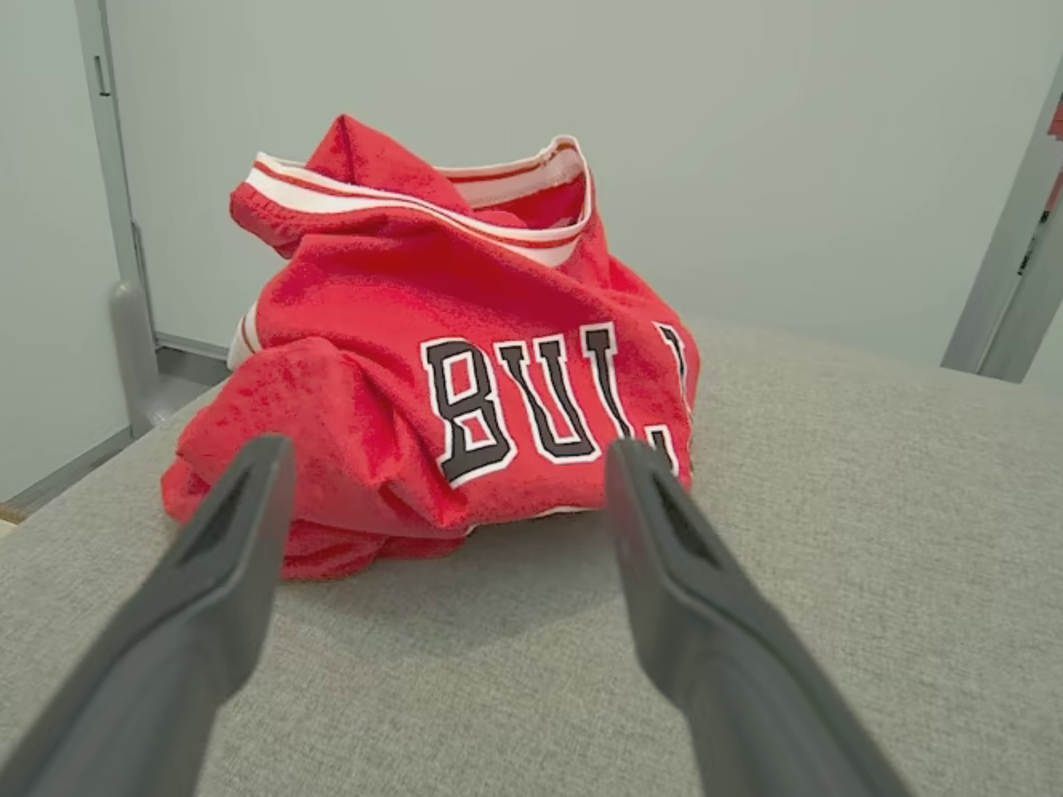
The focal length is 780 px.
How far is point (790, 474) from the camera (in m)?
0.334
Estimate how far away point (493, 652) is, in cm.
25.3
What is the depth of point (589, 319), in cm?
28.1
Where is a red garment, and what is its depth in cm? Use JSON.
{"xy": [460, 348], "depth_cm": 26.7}
